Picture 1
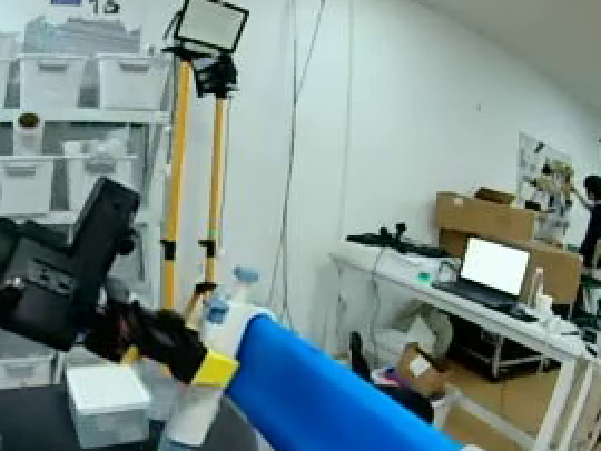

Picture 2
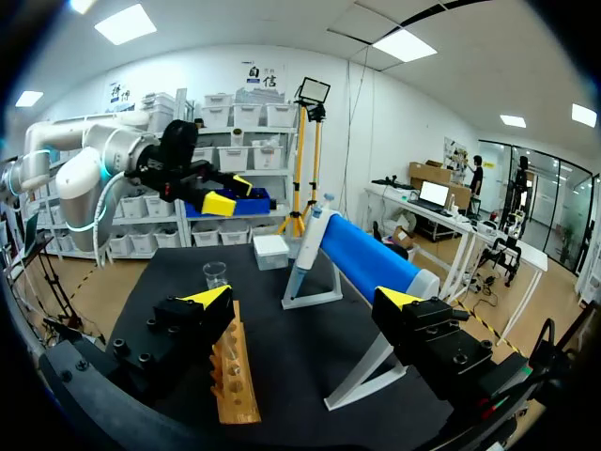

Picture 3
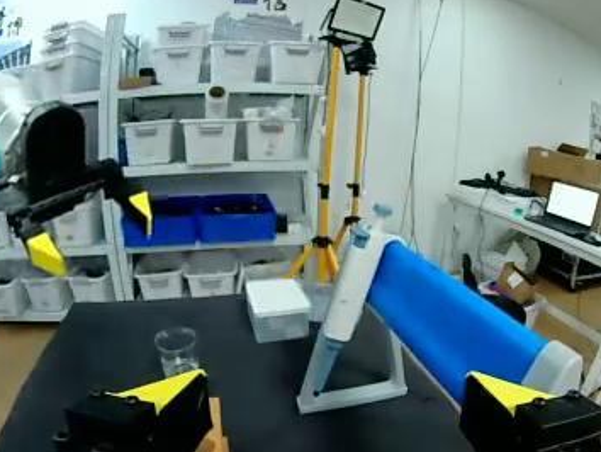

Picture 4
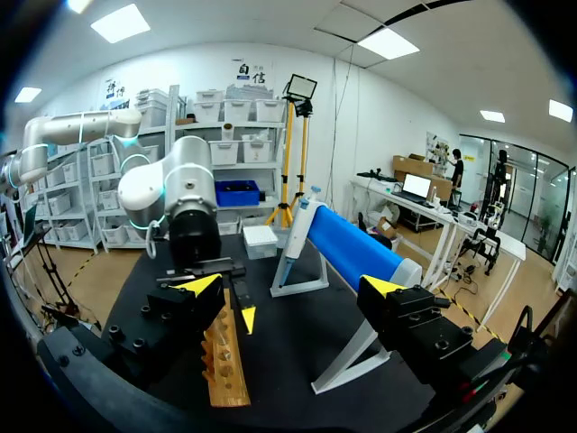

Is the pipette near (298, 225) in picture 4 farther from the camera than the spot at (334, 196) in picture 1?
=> no
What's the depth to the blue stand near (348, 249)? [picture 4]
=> around 0.25 metres
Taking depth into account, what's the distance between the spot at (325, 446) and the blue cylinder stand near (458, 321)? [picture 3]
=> around 0.28 metres
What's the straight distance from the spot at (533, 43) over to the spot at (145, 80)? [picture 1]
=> around 3.29 metres
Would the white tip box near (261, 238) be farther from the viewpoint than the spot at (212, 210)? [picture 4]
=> yes
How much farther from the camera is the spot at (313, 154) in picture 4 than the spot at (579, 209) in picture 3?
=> 0.94 metres
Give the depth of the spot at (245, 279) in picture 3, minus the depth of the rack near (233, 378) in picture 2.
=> 1.95 metres
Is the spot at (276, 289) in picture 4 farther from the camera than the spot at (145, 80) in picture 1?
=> no
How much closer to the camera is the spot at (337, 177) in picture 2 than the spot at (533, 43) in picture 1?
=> 0.84 metres
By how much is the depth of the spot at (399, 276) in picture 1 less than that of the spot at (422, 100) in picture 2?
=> 0.46 metres
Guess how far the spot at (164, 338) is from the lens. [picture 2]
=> around 0.06 metres
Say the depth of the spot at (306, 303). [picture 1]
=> around 2.95 metres
